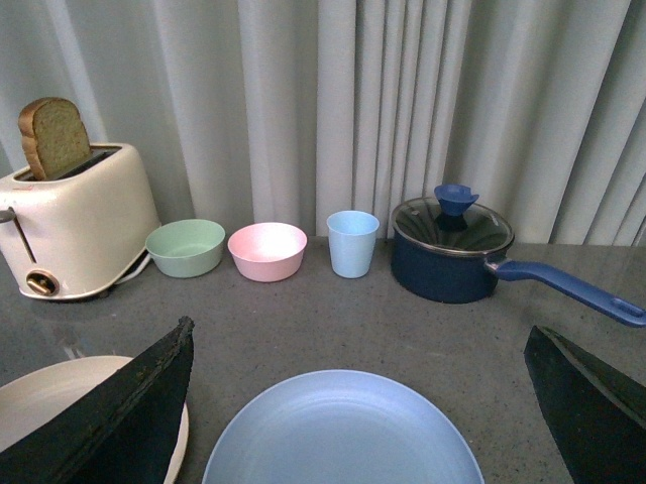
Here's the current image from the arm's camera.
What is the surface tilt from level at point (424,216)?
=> about 1 deg
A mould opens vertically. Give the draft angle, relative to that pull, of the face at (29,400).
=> about 63 deg
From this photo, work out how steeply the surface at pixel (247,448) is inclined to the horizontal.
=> about 38 deg
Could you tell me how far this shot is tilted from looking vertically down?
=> about 60 deg
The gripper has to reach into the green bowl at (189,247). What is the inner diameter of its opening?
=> about 11 cm
